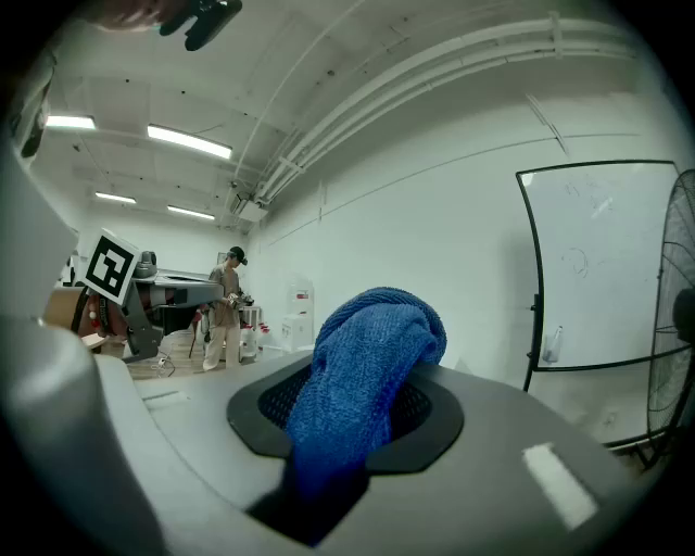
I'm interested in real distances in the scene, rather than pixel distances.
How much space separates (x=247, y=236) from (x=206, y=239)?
1276 millimetres

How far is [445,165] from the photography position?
1.053 m

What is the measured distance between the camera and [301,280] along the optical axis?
6.361ft

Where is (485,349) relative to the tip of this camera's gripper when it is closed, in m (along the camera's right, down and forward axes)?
(0.813, 0.410, 0.640)

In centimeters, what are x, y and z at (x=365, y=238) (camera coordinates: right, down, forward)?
(15.2, -31.0, 153.0)

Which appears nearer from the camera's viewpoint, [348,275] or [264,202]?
[348,275]

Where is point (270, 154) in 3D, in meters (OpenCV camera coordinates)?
(-1.365, -2.025, 2.340)

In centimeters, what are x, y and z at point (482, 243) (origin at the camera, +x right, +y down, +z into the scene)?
(83.4, -17.0, 85.2)

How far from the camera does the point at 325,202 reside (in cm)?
210.1

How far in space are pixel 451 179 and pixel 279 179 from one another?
2.356m

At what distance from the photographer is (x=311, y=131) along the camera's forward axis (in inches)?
54.75

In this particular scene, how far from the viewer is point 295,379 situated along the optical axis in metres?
0.070

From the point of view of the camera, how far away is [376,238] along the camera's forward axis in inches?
56.72

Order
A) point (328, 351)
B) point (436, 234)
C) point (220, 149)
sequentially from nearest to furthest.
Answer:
point (328, 351), point (436, 234), point (220, 149)

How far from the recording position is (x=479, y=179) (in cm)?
87.6

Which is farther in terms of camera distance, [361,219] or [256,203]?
[256,203]

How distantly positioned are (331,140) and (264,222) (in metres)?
3.114

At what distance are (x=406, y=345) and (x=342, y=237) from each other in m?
1.733

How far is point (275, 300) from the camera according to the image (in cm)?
266.7

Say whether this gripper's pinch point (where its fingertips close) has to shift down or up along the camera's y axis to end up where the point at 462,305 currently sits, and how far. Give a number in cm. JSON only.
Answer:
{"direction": "down", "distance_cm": 16.5}

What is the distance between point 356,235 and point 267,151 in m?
2.324

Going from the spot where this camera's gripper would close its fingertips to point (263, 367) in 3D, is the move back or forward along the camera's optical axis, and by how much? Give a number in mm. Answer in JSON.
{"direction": "back", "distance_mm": 36}

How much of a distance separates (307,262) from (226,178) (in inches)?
101.99

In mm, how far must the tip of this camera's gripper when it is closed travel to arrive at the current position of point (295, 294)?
1861

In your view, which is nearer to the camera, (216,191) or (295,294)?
(295,294)

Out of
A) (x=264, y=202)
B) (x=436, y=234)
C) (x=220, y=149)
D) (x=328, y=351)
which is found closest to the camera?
(x=328, y=351)

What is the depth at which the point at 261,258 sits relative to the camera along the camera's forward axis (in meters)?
3.570
